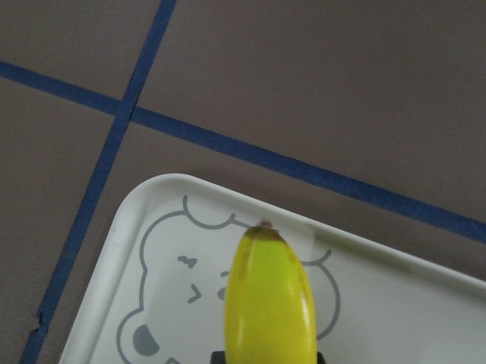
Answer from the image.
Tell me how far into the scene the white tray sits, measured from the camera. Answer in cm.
19.6
